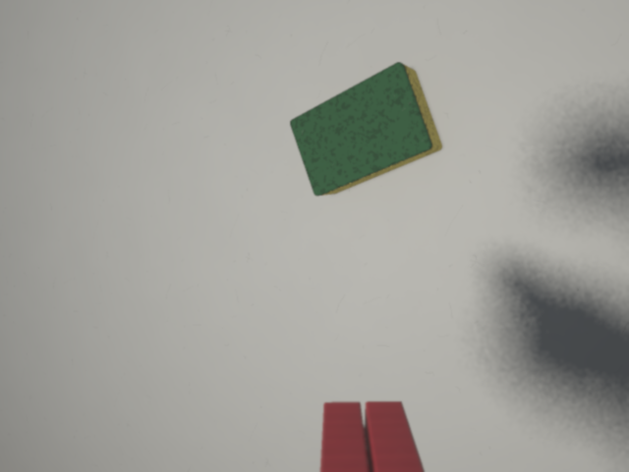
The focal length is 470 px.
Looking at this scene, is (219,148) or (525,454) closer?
(525,454)

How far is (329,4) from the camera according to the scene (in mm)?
382

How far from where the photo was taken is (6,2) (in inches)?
23.42

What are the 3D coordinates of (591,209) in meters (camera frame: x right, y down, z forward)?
(0.182, -0.017, 0.311)

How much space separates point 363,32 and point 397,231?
158 millimetres

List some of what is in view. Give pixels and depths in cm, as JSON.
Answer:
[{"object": "sponge", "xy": [366, 131], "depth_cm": 34.5}]

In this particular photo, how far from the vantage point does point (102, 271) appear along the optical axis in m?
0.57

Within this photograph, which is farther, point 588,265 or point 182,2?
point 182,2

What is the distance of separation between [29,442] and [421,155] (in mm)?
721

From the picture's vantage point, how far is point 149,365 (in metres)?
0.55

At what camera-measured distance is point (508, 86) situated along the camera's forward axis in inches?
12.81

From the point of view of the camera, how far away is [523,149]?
326mm

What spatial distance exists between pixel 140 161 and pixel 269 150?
171 mm

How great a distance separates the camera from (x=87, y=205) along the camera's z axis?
56.8 centimetres

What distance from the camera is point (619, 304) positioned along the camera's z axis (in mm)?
310

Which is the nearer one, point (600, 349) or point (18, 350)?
point (600, 349)

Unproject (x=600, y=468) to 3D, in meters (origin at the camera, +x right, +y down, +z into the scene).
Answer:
(0.198, 0.161, 0.328)

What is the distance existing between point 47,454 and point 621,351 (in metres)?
0.74
